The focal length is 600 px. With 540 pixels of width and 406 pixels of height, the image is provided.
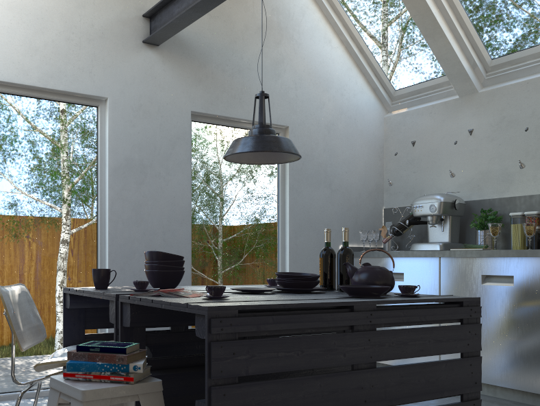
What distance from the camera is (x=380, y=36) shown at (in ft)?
18.5

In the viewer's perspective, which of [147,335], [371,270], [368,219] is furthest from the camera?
[368,219]

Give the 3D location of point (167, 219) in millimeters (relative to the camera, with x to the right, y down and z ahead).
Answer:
(-785, 126, 4536)

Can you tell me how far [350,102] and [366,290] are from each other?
3400mm

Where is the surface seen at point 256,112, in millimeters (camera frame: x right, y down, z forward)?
(-114, -754, 5139)

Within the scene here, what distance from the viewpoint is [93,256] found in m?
4.24

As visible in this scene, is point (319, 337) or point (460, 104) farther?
point (460, 104)

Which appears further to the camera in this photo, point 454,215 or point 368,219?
point 368,219

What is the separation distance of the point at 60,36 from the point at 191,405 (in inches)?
108

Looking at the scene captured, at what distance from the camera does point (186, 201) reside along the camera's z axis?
465 cm

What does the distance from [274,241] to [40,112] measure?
7.28ft

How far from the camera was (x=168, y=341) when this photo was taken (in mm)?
2742

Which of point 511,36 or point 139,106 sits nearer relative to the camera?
point 139,106

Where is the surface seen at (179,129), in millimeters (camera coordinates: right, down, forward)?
(-696, -570, 4672)

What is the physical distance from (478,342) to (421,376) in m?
0.41

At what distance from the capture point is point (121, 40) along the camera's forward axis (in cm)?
443

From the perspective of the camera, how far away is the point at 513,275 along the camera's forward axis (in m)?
4.31

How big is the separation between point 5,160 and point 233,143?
1711 mm

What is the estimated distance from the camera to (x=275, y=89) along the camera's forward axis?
5.28 meters

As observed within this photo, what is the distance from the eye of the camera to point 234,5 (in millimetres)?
5088

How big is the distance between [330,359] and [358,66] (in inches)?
161

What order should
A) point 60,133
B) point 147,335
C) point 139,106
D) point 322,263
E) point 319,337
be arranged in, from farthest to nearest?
point 139,106 > point 60,133 > point 322,263 > point 147,335 > point 319,337

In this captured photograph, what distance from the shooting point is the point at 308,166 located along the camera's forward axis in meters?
5.44
